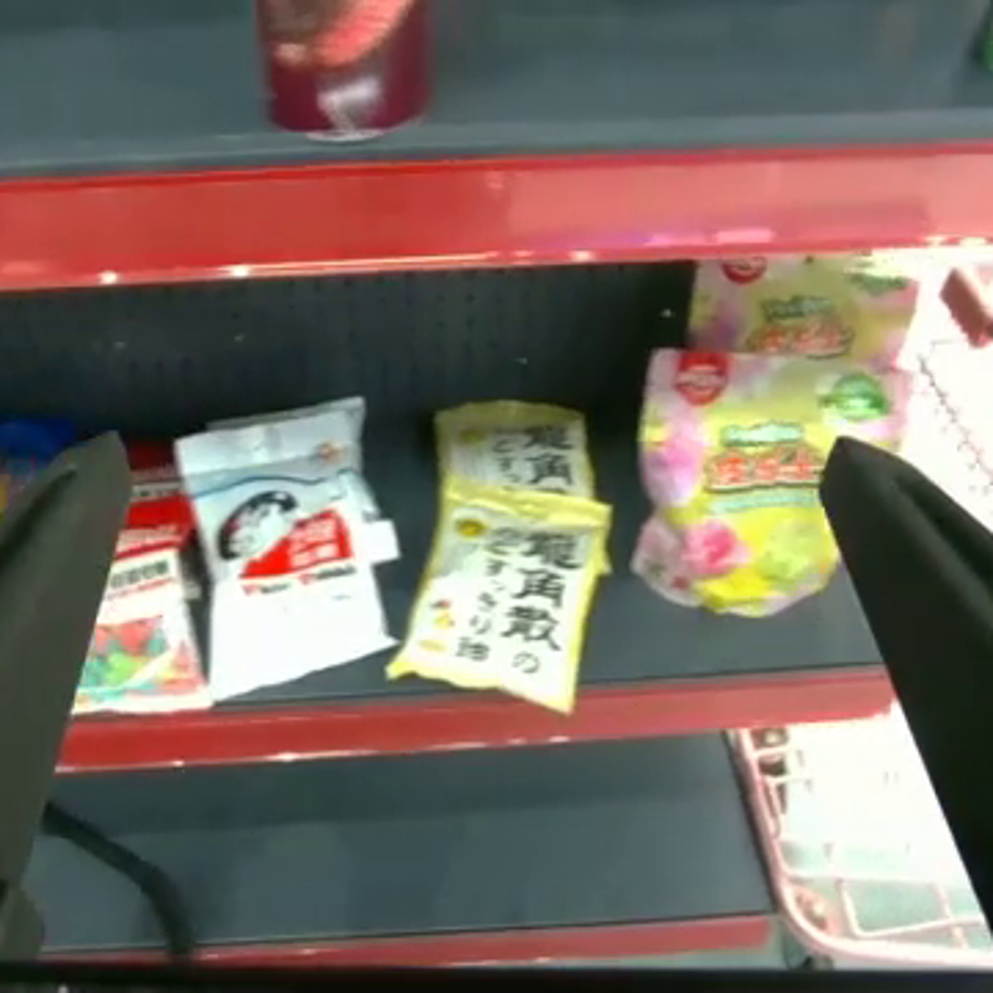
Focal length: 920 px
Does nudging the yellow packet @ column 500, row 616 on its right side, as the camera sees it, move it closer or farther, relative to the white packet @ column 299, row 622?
closer

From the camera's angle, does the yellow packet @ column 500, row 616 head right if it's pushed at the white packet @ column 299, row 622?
no

